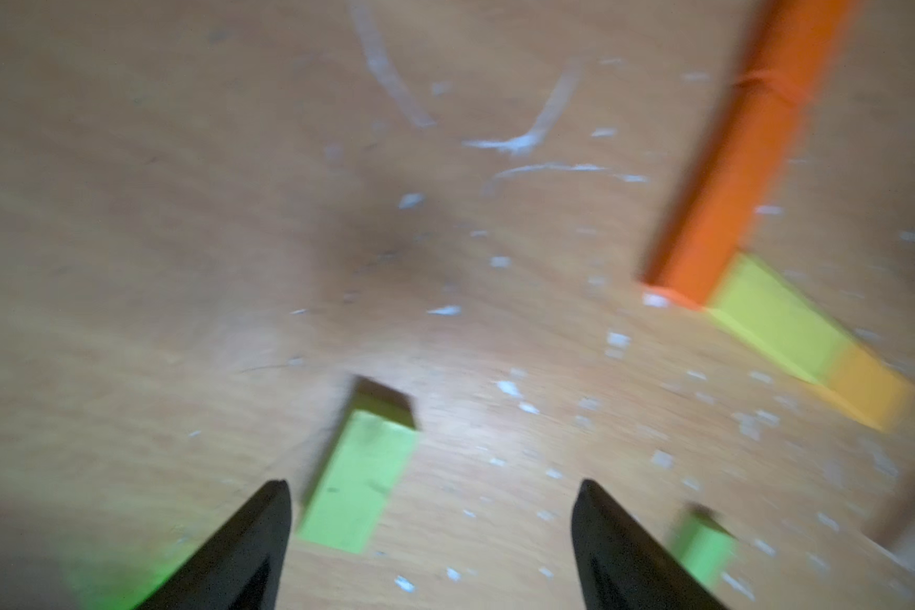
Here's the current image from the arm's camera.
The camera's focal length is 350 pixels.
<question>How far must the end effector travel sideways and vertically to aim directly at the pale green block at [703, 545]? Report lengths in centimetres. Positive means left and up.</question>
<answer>(-15.7, -11.8)</answer>
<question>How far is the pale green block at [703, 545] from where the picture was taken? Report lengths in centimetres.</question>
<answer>19.8</answer>
